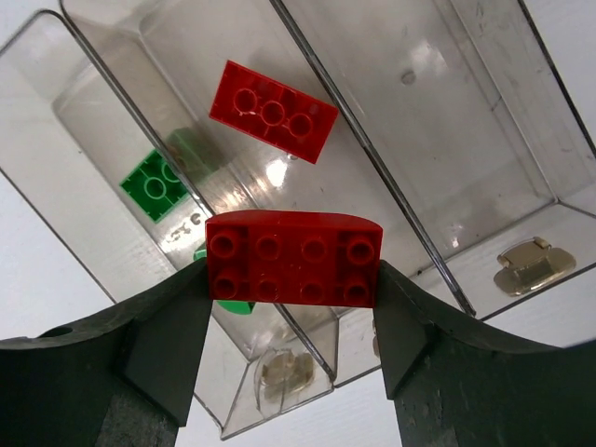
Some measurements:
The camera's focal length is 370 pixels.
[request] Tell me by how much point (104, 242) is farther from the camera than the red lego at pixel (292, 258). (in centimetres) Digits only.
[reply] 9.1
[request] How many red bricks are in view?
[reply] There are two red bricks.
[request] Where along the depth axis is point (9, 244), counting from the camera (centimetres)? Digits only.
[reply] 26.5
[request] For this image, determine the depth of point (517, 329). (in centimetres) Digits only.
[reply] 24.3
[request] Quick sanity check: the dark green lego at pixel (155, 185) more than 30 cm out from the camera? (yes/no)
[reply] no
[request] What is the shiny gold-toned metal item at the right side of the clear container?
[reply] It looks like a metal latch or clasp.
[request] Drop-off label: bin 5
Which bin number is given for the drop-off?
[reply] Bin 5
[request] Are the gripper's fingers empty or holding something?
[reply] They are holding something.
